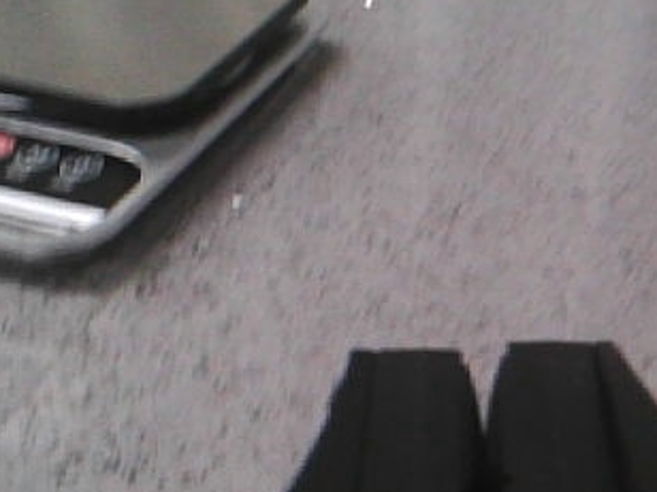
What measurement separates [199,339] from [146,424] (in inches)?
1.29

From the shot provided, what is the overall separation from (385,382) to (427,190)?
0.261 m

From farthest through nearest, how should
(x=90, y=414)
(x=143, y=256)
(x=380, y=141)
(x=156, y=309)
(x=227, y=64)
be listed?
(x=380, y=141)
(x=227, y=64)
(x=143, y=256)
(x=156, y=309)
(x=90, y=414)

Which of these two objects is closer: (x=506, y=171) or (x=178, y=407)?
(x=178, y=407)

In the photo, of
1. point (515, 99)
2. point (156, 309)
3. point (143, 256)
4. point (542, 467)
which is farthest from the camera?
point (515, 99)

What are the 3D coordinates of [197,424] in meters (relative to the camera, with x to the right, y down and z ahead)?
(-0.031, 0.043, 0.268)

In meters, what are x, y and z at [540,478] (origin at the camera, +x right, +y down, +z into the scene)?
(0.018, 0.020, 0.091)

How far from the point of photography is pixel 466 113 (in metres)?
0.416

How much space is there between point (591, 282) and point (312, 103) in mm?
146

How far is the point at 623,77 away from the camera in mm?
454

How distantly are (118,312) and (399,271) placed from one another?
82 mm

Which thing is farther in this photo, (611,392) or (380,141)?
(380,141)

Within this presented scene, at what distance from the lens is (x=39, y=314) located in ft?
0.988

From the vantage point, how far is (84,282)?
31.3 centimetres

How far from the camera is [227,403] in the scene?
27.3 centimetres

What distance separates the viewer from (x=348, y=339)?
0.295 metres

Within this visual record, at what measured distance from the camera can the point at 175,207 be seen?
348mm

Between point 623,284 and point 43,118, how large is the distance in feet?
0.623

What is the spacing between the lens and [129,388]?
0.277 meters

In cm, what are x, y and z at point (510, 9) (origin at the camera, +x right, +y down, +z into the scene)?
(9.2, -12.0, 51.9)

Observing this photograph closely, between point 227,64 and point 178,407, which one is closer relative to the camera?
point 178,407

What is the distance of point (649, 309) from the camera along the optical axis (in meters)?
0.310
